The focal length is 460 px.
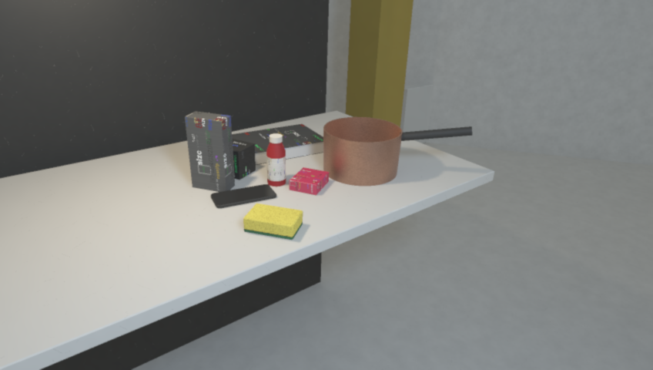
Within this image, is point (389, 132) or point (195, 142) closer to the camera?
point (195, 142)

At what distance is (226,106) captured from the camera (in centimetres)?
150.7

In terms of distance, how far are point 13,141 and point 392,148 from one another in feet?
3.136

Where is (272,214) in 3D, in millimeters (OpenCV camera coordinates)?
(-109, 60, 925)

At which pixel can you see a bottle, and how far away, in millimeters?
[276,161], 1085 millimeters

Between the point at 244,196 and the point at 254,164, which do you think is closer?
the point at 244,196

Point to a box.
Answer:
(309, 181)

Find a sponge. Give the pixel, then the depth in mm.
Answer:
(273,221), 900 mm

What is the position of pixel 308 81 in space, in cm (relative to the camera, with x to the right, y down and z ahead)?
(-6.6, -37.7, 167.8)

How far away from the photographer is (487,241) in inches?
98.04

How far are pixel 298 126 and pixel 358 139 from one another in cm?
23.0

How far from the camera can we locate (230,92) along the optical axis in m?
1.499

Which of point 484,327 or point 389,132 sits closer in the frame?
point 389,132

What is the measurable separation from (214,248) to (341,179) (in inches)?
15.43

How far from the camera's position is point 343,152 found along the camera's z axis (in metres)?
1.105

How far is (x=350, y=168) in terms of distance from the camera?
1.115 metres

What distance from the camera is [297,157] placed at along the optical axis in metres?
1.285

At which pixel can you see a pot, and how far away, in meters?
(370, 156), 1.095 meters

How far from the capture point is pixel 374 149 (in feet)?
3.577

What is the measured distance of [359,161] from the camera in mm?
1102

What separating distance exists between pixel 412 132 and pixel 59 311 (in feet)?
2.707
